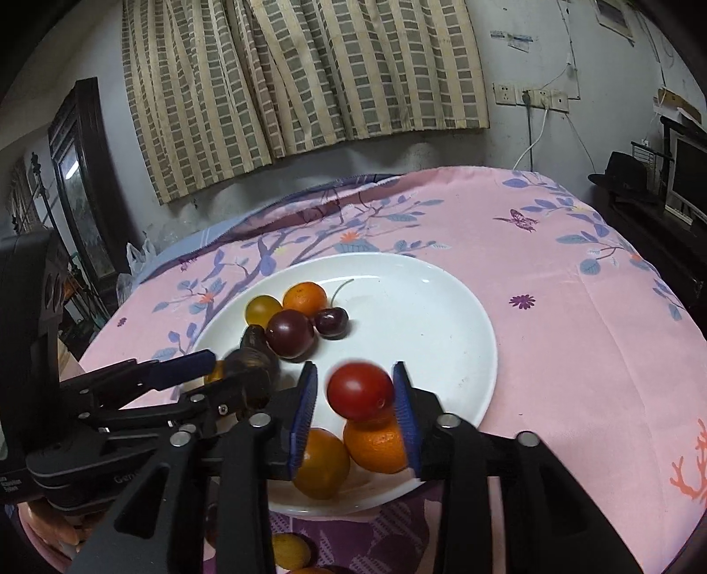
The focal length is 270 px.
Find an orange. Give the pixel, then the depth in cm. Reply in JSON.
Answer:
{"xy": [376, 446], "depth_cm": 12.4}

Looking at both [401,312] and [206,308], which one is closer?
[401,312]

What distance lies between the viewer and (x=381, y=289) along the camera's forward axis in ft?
0.884

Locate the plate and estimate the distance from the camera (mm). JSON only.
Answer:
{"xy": [464, 309], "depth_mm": 206}

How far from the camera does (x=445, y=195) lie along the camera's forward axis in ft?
1.518

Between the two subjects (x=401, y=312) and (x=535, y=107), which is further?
(x=535, y=107)

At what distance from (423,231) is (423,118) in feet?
1.809

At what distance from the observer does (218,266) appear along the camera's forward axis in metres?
0.418

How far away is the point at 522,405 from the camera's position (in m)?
0.151

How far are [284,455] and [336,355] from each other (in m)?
0.160

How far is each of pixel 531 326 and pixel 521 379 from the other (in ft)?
0.188

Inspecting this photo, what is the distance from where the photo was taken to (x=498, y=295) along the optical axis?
0.238 m

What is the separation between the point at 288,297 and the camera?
0.823 ft

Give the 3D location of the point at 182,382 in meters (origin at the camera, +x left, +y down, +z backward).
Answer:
(0.120, 0.057, -0.155)

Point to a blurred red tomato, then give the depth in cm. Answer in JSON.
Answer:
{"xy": [360, 391], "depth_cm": 10.2}

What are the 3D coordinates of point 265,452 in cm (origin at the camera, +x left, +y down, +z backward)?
(2.6, 4.3, -6.6)

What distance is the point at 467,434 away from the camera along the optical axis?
0.069 m

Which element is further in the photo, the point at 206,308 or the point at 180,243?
the point at 180,243

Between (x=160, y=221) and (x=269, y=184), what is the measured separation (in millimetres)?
723

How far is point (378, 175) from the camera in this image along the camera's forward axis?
0.474 meters
